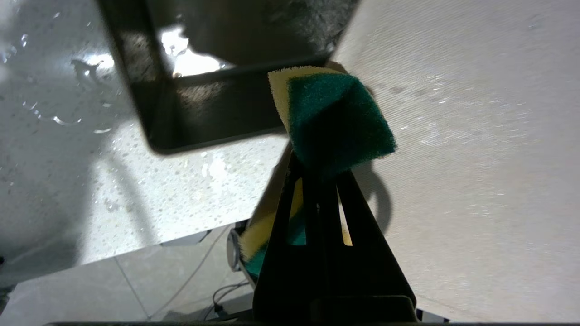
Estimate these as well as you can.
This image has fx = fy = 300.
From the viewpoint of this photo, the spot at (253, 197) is 0.35 metres away.
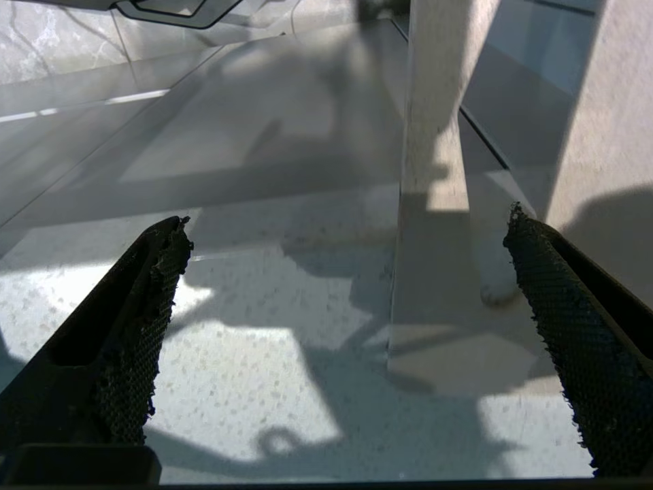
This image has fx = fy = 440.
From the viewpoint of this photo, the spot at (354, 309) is 0.18 metres away.
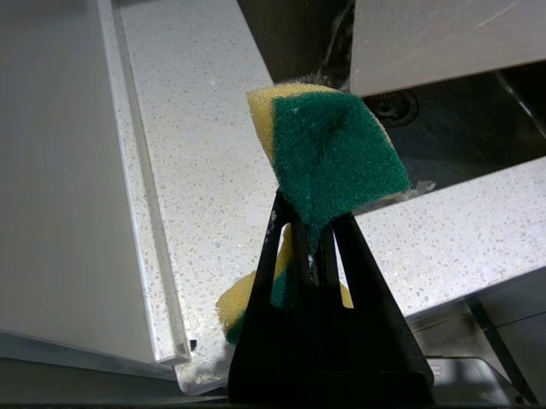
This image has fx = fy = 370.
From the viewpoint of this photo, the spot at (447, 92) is 0.72 metres away.
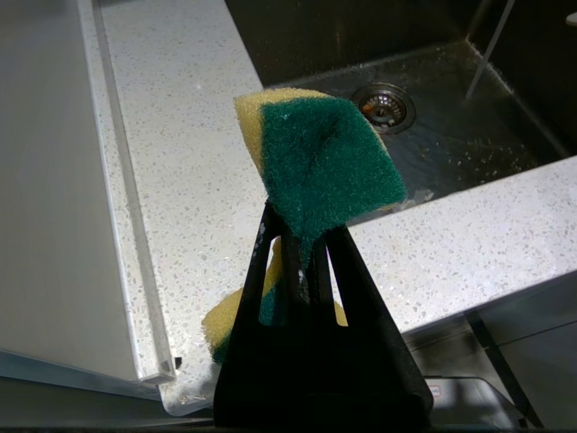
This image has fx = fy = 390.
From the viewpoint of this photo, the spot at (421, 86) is 0.75 metres away.
